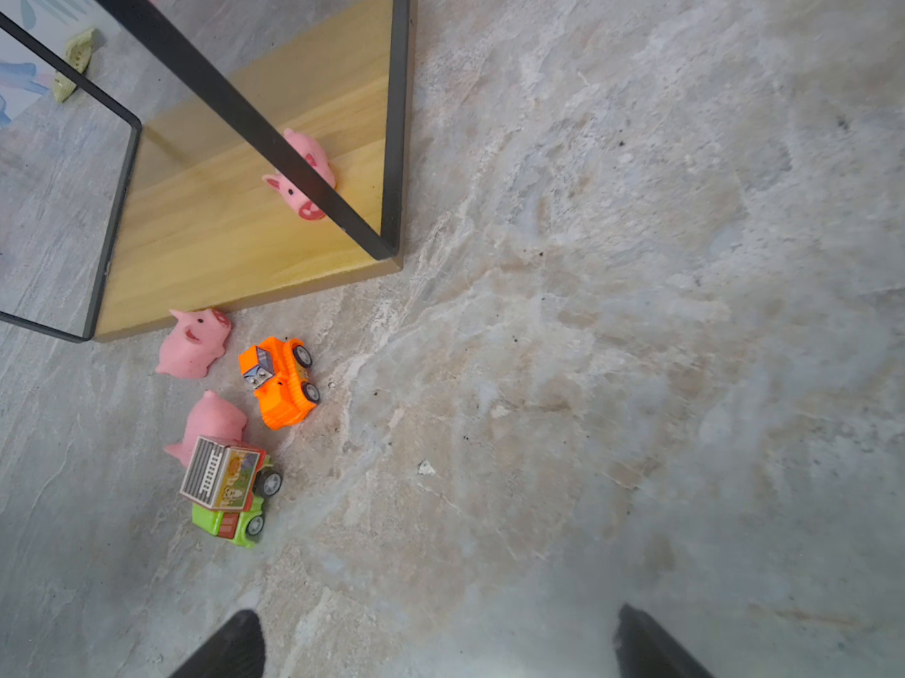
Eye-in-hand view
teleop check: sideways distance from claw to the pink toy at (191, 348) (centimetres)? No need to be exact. 15 to the left
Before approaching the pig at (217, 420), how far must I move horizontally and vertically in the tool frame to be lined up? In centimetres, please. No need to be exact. 12 to the left / 4 down
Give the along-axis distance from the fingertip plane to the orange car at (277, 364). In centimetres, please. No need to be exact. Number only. 15
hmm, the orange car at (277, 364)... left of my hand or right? left
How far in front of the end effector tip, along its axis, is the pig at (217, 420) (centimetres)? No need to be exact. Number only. 15
